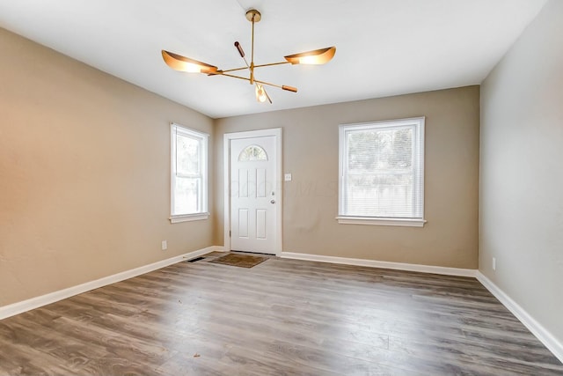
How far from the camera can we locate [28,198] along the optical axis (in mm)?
2463

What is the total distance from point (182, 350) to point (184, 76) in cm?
286

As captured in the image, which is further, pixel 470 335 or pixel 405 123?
pixel 405 123

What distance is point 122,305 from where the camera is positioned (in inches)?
101

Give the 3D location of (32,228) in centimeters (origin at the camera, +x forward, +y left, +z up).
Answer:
(249, 232, -38)

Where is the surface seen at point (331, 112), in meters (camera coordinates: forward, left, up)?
(4.20, -0.78, 1.19)

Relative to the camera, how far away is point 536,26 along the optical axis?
83.2 inches

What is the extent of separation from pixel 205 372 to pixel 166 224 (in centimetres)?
272

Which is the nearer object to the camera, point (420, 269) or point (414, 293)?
point (414, 293)

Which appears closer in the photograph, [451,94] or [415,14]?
[415,14]

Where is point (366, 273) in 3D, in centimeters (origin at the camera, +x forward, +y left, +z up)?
(359, -114, -115)

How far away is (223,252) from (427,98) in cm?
405

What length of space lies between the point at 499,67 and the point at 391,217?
6.92 ft

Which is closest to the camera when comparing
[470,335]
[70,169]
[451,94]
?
[470,335]

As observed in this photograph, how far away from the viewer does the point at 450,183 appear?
3.57 meters

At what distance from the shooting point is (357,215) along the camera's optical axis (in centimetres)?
405

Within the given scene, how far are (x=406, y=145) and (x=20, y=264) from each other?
15.0ft

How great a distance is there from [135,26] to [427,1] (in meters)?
2.34

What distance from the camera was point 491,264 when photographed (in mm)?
3027

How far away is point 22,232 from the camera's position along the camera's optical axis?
2.42 metres

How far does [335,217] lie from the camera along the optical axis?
13.6 feet

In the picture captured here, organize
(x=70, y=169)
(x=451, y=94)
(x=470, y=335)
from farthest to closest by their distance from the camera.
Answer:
(x=451, y=94) > (x=70, y=169) > (x=470, y=335)

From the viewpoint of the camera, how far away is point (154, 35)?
2.39m
